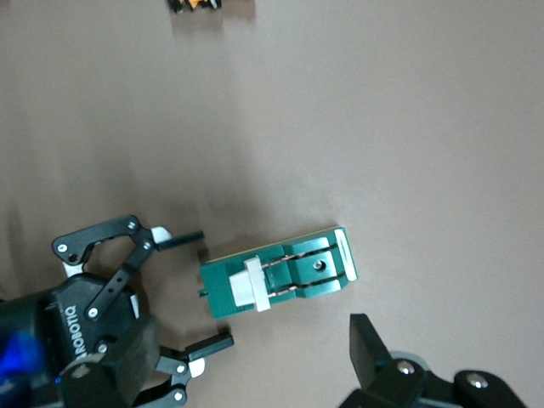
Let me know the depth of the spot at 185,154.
0.288 m.

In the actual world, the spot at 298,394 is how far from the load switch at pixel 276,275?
0.114 m.

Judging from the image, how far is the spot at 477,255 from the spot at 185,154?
0.270 m.

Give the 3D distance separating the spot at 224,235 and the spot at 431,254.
0.181 m.

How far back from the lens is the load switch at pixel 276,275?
0.254 m.

